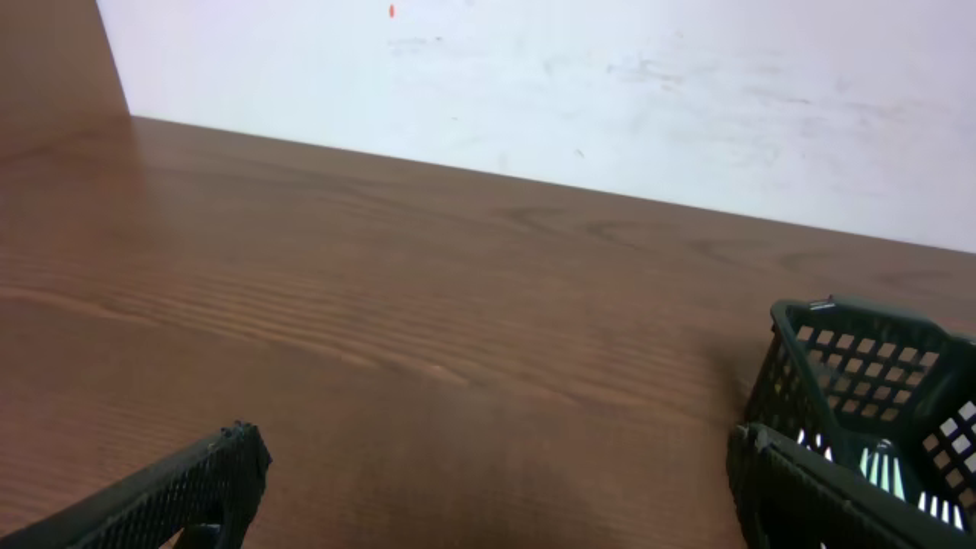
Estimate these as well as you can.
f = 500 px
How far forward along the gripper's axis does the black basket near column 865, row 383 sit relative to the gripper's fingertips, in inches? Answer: 7.1 in
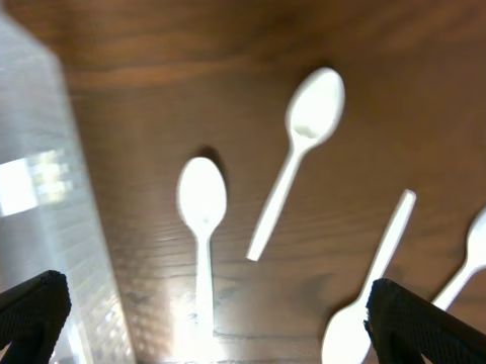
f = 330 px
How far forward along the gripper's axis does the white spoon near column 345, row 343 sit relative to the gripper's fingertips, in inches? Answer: 4.8 in
